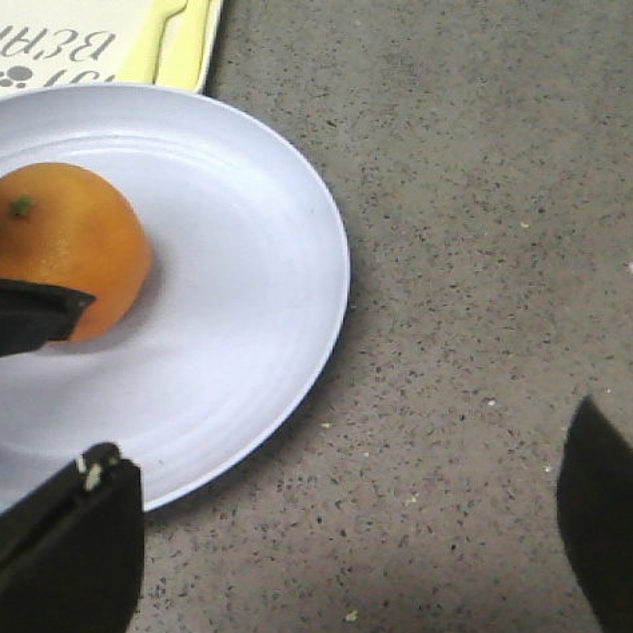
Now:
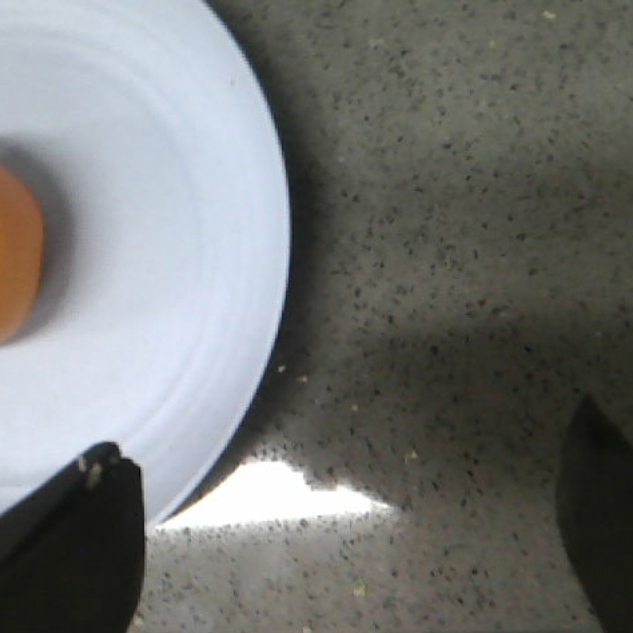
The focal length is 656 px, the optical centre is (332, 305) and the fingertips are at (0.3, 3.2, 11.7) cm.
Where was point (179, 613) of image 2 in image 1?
[166, 621]
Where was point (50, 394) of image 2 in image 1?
[104, 399]
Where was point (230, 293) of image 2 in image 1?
[282, 345]
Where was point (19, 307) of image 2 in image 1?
[114, 314]
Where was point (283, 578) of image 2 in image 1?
[279, 597]
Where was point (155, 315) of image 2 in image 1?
[212, 356]
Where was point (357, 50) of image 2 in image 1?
[393, 221]
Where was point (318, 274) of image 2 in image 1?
[348, 351]
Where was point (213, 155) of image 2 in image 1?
[284, 255]
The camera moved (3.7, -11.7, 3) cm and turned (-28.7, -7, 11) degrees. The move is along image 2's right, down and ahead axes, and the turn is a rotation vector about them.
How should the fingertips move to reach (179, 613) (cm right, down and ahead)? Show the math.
Same point in image 1: (166, 621)
Lens distortion: small
With the camera's turn undone = (166, 621) rotated by (28.7, 7, -11) degrees = (289, 285)
Shift in y = 285 - 613 = -328 px
Pixels from centre = 285 - 305 = -20 px
Depth = (focal length · move down - pixels from centre · move ahead) / shift = (656 · (-11.7) - (-20) · 3) / (-328) = (-7675.2 - (-60)) / (-328) = -7615.2 / (-328) = 23.2 cm
Right of the camera = (x - centre x) · depth / focal length = (179 - 332) · 23.2 / 656 = -5.4 cm
Down from the camera = (y - centre y) · depth / focal length = (613 - 305) · 23.2 / 656 = 10.9 cm
From the fingertips = (right, down, depth) - fingertips = (-5.4, 10.9, 23.2) - (0.3, 3.2, 11.7) = (-5.7, 7.7, 11.5) cm
Is that point where the fingertips would close? no
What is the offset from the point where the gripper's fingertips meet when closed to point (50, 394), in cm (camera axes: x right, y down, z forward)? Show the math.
Same point in image 1: (104, 399)
Lens distortion: small
With the camera's turn undone = (104, 399) rotated by (28.7, 7, -11) degrees = (174, 100)
Shift in y = 100 - 394 = -294 px
Pixels from centre = 100 - 305 = -205 px
Depth = (focal length · move down - pixels from centre · move ahead) / shift = (656 · (-11.7) - (-205) · 3) / (-294) = (-7675.2 - (-615)) / (-294) = -7060.2 / (-294) = 24.0 cm
Right of the camera = (x - centre x) · depth / focal length = (50 - 332) · 24.0 / 656 = -10.3 cm
Down from the camera = (y - centre y) · depth / focal length = (394 - 305) · 24.0 / 656 = 3.3 cm
From the fingertips = (right, down, depth) - fingertips = (-10.3, 3.3, 24.0) - (0.3, 3.2, 11.7) = (-10.6, 0.1, 12.3) cm
Is that point where the fingertips would close? no
